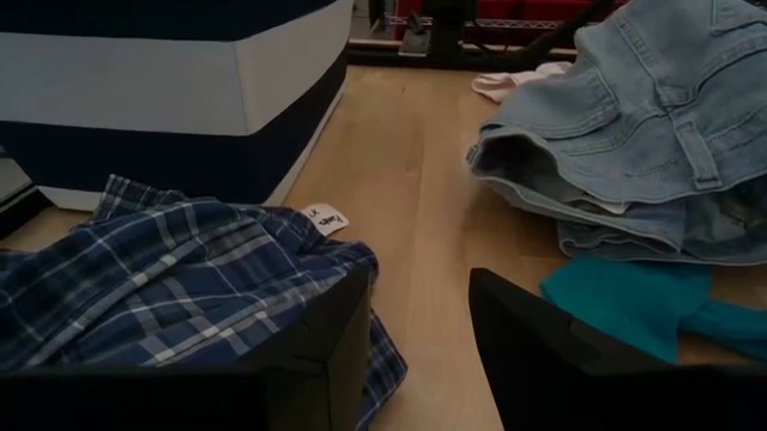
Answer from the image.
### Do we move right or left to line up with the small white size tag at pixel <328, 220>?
Left

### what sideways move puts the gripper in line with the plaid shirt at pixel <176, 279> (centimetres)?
10.7 cm to the left

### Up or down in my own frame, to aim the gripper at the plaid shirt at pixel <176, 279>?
Down

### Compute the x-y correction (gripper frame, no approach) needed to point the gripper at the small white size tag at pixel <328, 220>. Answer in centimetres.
6.1 cm to the left / 6.0 cm down

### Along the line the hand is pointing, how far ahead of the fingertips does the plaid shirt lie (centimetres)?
6.1 cm

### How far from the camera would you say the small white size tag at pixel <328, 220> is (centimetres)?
33.5 cm

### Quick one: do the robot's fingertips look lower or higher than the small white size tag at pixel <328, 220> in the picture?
Lower

